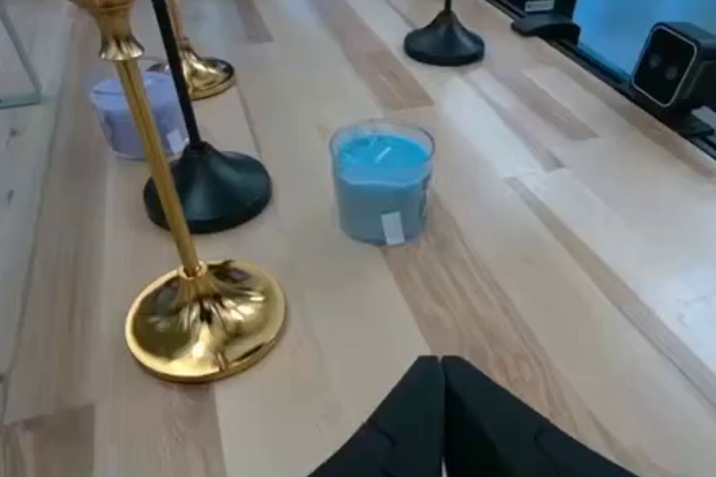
- Hit the black holder near (223, 182) from its right side, as seen in the image: would it move toward the picture's middle?
A. no
B. yes
- A
- Is less or more of the shiny gold candlestick holder near (208, 312) found on the photo's left half than on its right half?
A. more
B. less
- A
- If a pan meant to centre the black holder near (223, 182) went the right way but far too far, which edge of the view would the black holder near (223, 182) drift toward, left or right?
A. right
B. left
- A
